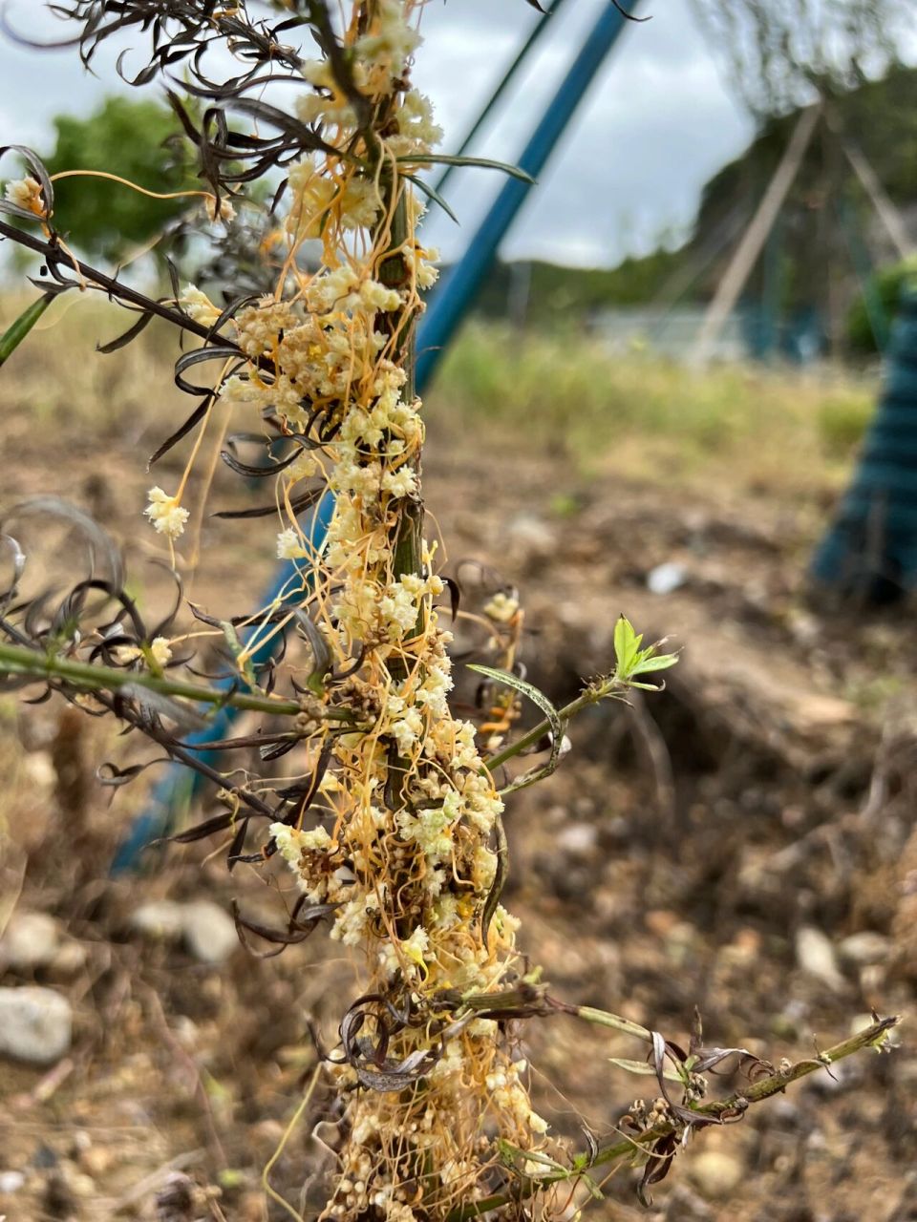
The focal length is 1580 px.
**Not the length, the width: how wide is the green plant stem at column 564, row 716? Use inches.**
0.1 in

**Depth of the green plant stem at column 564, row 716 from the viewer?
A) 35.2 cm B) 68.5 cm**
A

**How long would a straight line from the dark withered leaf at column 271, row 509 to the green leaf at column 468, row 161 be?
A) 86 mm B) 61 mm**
A

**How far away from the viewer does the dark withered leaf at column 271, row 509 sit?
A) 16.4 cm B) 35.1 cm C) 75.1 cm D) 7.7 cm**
B

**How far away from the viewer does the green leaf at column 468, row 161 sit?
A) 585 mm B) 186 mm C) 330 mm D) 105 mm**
C

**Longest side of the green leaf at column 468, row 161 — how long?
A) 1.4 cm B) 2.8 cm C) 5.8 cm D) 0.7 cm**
B

